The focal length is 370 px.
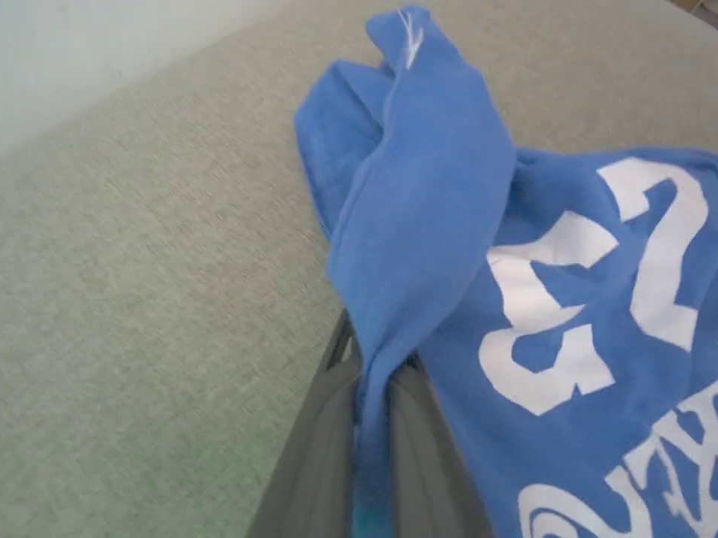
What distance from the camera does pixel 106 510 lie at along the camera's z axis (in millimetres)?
124

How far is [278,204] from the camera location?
0.601ft

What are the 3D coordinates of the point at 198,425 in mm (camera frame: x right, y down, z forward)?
(-57, 56, 137)

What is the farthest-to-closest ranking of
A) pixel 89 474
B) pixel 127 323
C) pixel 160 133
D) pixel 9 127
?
pixel 9 127
pixel 160 133
pixel 127 323
pixel 89 474

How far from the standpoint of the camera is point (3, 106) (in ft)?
0.938

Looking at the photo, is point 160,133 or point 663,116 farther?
point 663,116

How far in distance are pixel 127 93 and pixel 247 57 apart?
7.8 centimetres

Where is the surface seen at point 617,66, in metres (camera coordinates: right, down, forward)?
(0.198, -0.156, 0.263)

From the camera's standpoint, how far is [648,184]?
147mm

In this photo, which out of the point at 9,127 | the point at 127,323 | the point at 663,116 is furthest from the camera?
the point at 9,127

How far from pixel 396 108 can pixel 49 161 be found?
0.194 m

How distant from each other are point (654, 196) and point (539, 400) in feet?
0.329

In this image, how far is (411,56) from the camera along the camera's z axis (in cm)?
15.2

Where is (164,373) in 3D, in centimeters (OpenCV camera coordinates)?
(-7.4, 4.0, 14.5)

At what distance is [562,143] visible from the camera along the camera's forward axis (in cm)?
21.5

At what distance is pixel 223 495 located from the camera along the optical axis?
0.127 meters

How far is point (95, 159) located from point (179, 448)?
6.30 inches

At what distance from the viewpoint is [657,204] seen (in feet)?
0.481

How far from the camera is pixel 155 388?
14.2 centimetres

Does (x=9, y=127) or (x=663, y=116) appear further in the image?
(x=9, y=127)

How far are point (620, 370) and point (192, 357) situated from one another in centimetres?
16.3

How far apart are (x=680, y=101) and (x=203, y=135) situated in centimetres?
33.0
